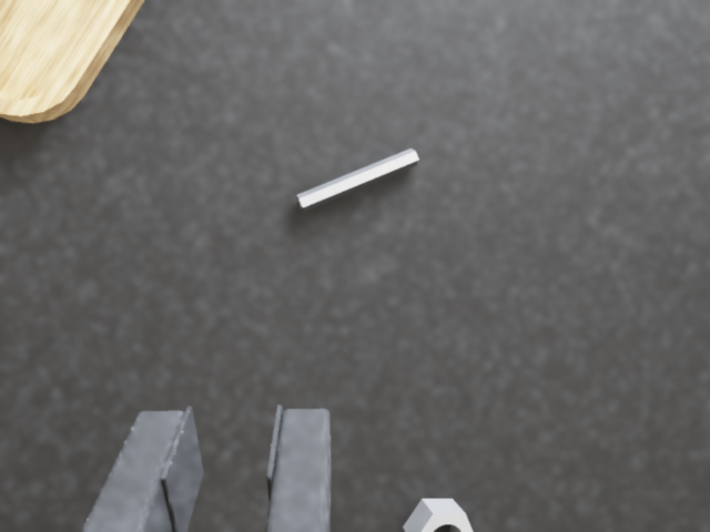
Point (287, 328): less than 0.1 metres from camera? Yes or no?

No

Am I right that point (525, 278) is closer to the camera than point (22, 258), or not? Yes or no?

No

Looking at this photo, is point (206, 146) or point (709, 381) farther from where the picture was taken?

Point (709, 381)

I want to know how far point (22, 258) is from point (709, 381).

0.400 metres

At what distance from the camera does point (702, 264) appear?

0.331 metres

